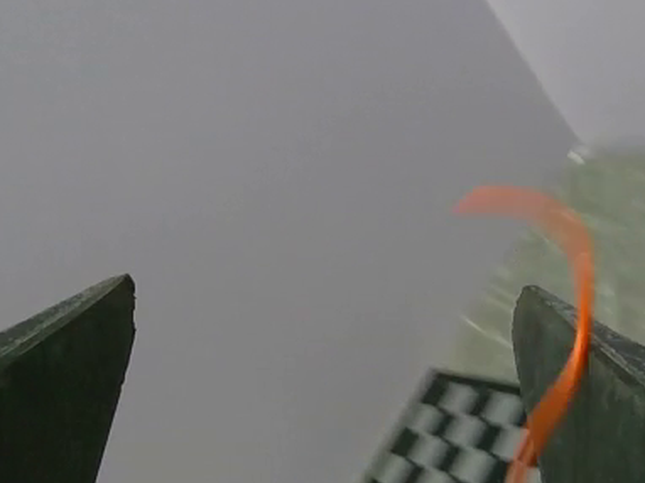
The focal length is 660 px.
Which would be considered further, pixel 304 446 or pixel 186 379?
pixel 304 446

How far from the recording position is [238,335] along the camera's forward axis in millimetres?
763

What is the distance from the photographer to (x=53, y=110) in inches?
25.96

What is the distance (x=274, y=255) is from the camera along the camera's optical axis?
784 millimetres

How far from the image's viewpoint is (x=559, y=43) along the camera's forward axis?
36.09 inches

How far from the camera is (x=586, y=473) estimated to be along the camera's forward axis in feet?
0.33

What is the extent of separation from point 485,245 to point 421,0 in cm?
35.4

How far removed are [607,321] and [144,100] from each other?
22.35 inches

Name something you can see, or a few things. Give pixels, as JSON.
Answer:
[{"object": "orange strand", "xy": [581, 345]}]

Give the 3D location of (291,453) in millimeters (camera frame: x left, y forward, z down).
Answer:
(37, 797, 252)

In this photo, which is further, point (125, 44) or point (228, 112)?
point (228, 112)

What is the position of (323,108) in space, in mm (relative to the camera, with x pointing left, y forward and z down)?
(-1, 811, -163)

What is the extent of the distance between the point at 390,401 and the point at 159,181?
40.8 centimetres

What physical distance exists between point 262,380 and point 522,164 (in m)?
0.51

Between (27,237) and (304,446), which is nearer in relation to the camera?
(27,237)

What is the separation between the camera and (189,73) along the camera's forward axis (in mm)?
727

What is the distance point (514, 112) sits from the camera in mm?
971

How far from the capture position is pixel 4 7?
0.63m
